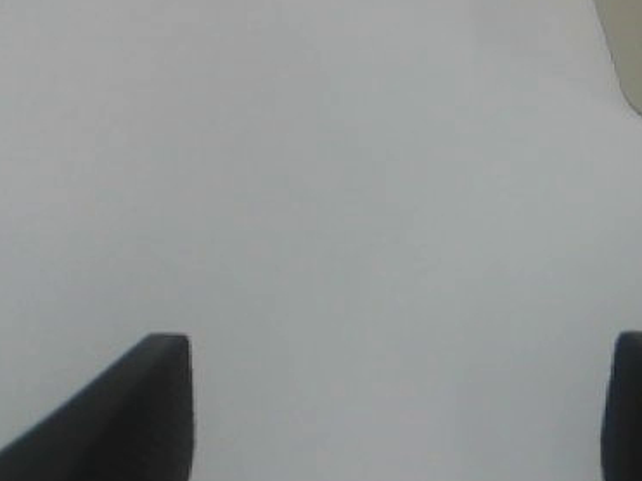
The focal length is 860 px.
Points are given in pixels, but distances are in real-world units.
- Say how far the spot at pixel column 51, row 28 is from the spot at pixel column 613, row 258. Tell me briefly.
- Best guess: 13.0 inches.
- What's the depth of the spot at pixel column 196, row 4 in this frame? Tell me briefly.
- Around 20.2 inches.
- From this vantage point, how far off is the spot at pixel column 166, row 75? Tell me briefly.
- It's roughly 18.8 inches from the lens.
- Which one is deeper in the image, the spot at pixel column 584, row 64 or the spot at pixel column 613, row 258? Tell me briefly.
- I think the spot at pixel column 584, row 64.
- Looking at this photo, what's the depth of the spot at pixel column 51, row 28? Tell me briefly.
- Looks like 19.6 inches.
